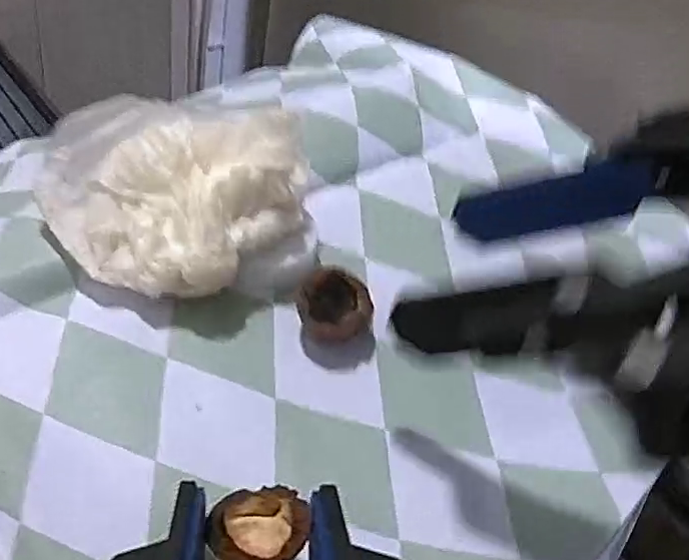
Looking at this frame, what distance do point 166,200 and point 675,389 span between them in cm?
13.6

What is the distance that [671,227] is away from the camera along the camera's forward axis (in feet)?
0.80

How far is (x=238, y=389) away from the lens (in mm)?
156

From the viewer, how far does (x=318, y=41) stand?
12.72 inches

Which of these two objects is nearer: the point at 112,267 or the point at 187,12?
the point at 112,267

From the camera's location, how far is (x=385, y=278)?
0.19 metres

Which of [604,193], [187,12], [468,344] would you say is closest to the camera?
[468,344]

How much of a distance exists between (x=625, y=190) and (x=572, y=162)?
0.11 meters

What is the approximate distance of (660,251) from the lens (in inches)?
9.22

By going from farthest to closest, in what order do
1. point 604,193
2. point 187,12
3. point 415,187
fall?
1. point 187,12
2. point 415,187
3. point 604,193

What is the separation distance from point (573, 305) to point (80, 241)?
0.14 meters

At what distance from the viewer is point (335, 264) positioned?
0.635ft

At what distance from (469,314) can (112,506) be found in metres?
0.09

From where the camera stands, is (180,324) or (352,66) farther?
(352,66)

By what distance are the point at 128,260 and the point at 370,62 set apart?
172mm

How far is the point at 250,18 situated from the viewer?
538 mm

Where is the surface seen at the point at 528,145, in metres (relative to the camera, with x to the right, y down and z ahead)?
(0.081, -0.059, 0.258)

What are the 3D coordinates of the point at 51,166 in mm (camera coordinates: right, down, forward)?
(-94, -39, 183)

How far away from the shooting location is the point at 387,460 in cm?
15.1

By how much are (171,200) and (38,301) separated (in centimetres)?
4.8

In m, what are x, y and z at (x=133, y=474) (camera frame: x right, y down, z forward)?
(-0.049, 0.045, 0.132)

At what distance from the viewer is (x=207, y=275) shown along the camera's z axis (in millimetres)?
158

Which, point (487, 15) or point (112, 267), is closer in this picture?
point (112, 267)
